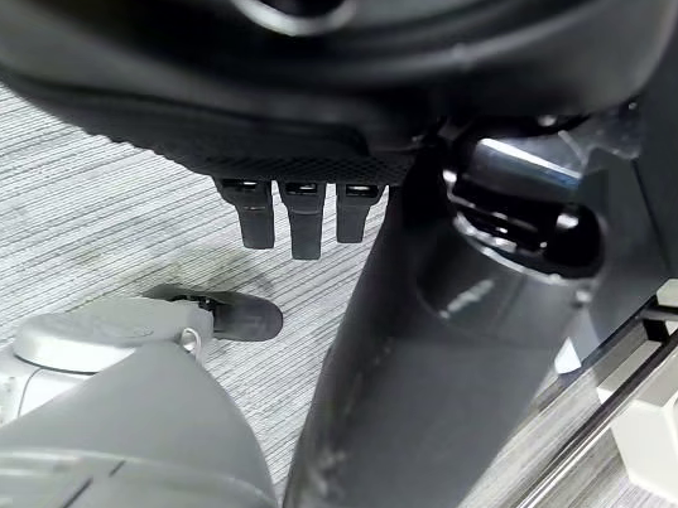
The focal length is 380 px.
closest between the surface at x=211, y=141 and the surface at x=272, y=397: surface at x=211, y=141
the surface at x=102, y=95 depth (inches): 2.4
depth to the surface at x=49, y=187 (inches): 22.4
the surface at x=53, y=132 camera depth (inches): 22.3
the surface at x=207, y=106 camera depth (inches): 2.5
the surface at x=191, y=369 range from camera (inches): 7.1
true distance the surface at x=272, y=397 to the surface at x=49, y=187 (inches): 18.4
